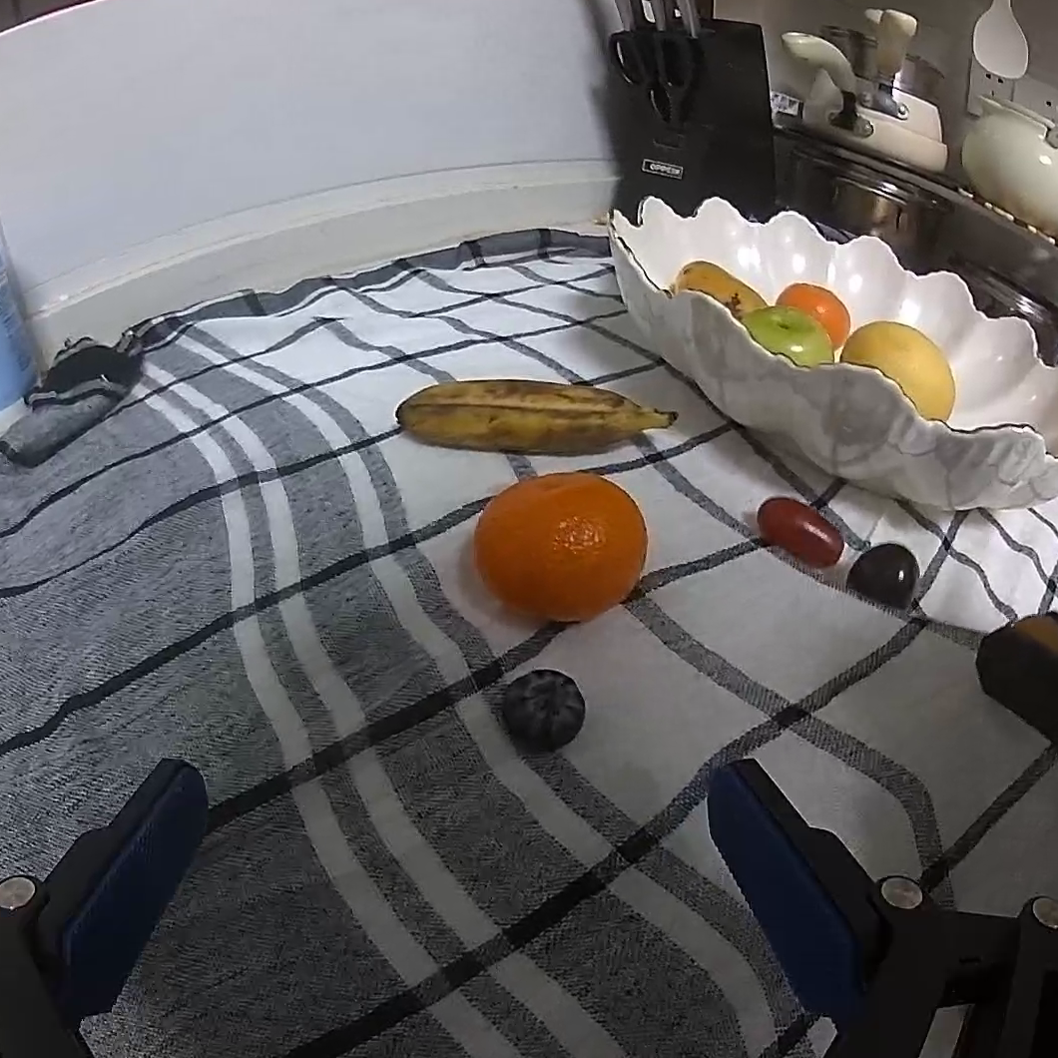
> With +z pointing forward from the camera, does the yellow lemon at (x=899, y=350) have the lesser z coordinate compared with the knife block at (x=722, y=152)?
Yes.
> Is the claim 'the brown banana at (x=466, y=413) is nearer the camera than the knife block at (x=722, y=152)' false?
No.
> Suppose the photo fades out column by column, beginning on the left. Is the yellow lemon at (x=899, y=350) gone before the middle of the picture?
No.
